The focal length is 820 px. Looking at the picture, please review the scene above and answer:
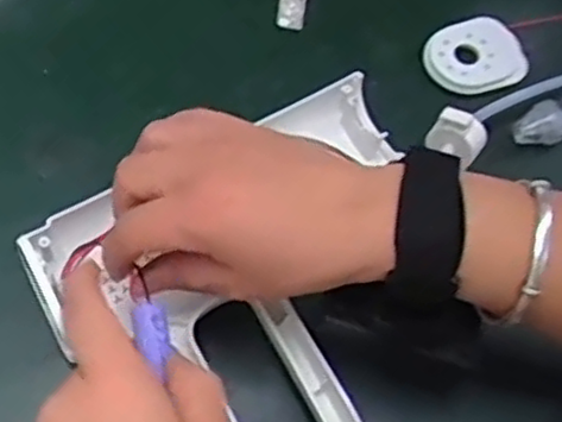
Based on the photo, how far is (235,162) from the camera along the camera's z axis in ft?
1.074

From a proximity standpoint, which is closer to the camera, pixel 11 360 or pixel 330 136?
pixel 11 360

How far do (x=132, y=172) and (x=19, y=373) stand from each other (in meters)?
0.106

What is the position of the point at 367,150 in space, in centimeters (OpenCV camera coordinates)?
(4.8, -3.4, 46.2)

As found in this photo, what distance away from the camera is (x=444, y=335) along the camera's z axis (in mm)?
356

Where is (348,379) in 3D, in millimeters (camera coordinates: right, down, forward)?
(32, 81, 396)

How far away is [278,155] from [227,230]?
0.044 meters

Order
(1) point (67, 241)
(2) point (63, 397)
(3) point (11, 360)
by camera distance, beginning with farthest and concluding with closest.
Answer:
(1) point (67, 241) → (3) point (11, 360) → (2) point (63, 397)

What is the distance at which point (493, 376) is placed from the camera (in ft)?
1.337

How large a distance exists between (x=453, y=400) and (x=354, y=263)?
117 millimetres

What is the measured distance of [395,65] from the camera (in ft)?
1.635

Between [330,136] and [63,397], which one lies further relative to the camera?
[330,136]

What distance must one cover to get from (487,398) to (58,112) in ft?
0.899

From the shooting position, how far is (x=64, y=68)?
0.464 m

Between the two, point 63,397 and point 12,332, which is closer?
point 63,397

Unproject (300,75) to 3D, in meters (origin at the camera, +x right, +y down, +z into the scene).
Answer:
(0.011, -0.082, 0.503)

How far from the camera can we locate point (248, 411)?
420 millimetres

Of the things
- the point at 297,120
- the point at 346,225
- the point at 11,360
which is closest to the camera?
the point at 346,225

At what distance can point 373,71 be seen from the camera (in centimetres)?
49.7

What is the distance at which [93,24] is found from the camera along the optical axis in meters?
0.473

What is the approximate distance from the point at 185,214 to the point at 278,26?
23.2 cm

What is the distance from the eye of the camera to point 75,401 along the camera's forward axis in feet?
0.890

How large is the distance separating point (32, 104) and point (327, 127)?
0.544 feet
